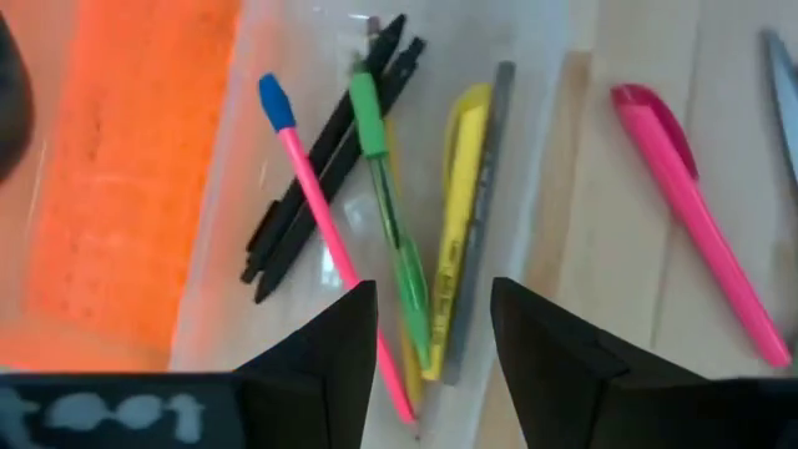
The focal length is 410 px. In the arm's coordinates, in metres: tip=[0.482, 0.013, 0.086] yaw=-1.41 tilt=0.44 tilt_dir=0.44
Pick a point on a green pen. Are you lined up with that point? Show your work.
Green pen: pixel (405, 260)
Spot straight below the gripper: (446, 283)
Error right in the picture ≈ -0.018 m
Error up in the picture ≈ 0.011 m
Picture right, in the arm's axes = (cos(yaw), sin(yaw)) = (cos(-1.41), sin(-1.41)) = (0.160, -0.987)
Picture up, in the arm's axes = (-sin(yaw), cos(yaw)) = (0.987, 0.160)
Move = error right × picture right + error up × picture up = -0.018 × (0.160, -0.987) + 0.011 × (0.987, 0.160) = (0.008, 0.020) m
Goal = tip + move = (0.482, 0.013) + (0.008, 0.020) = (0.490, 0.033) m
Length of the move = √(0.008² + 0.020²) = 0.022 m
Lined up (within 0.02 m)? 0.022 ≥ 0.02, so no
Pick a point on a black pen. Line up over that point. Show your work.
Black pen: pixel (403, 69)
Spot straight below the gripper: (446, 283)
Error right in the picture ≈ -0.017 m
Error up in the picture ≈ 0.094 m
Picture right, in the arm's axes = (cos(yaw), sin(yaw)) = (cos(-1.41), sin(-1.41)) = (0.160, -0.987)
Picture up, in the arm's axes = (-sin(yaw), cos(yaw)) = (0.987, 0.160)
Move = error right × picture right + error up × picture up = -0.017 × (0.160, -0.987) + 0.094 × (0.987, 0.160) = (0.090, 0.032) m
Goal = tip + move = (0.482, 0.013) + (0.090, 0.032) = (0.572, 0.045) m
Length of the move = √(0.090² + 0.032²) = 0.096 m
Lined up already (within 0.02 m)? 0.096 ≥ 0.02, so no
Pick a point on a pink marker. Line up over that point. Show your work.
Pink marker: pixel (650, 122)
Spot straight below the gripper: (446, 283)
Error right in the picture ≈ 0.089 m
Error up in the picture ≈ 0.070 m
Picture right, in the arm's axes = (cos(yaw), sin(yaw)) = (cos(-1.41), sin(-1.41)) = (0.160, -0.987)
Picture up, in the arm's axes = (-sin(yaw), cos(yaw)) = (0.987, 0.160)
Move = error right × picture right + error up × picture up = 0.089 × (0.160, -0.987) + 0.070 × (0.987, 0.160) = (0.083, -0.077) m
Goal = tip + move = (0.482, 0.013) + (0.083, -0.077) = (0.565, -0.064) m
Length of the move = √(0.083² + (-0.077)²) = 0.113 m
Lined up already (within 0.02 m)? 0.113 ≥ 0.02, so no
